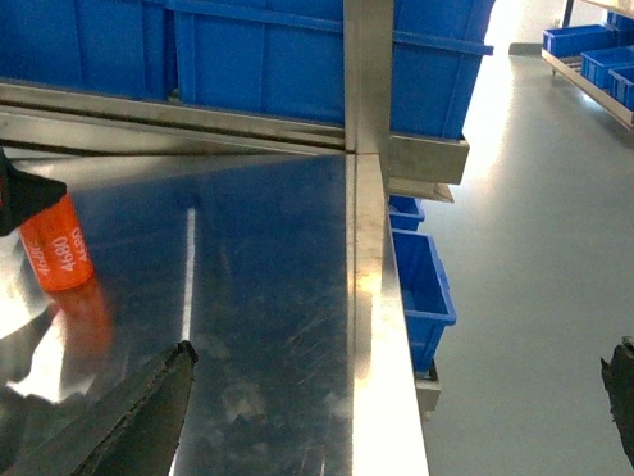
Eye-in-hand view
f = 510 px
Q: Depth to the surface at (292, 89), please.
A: 788 millimeters
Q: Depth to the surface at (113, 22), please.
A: 804 millimeters
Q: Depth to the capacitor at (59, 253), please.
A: 463 millimeters
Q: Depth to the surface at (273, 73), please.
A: 777 millimeters
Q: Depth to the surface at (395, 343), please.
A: 404 millimeters
